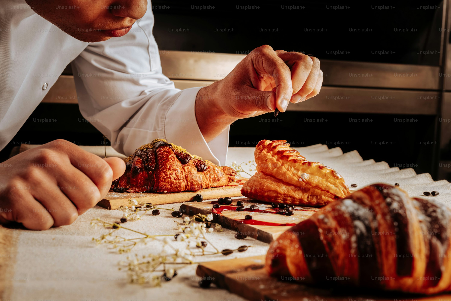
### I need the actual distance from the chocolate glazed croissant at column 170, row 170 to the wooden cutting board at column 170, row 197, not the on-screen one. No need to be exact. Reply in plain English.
That's roughly 4 centimeters.

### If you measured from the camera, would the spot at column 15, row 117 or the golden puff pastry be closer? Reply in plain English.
The golden puff pastry is the nearer one.

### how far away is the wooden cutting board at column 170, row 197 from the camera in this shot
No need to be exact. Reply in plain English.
Roughly 70 centimeters from the viewpoint.

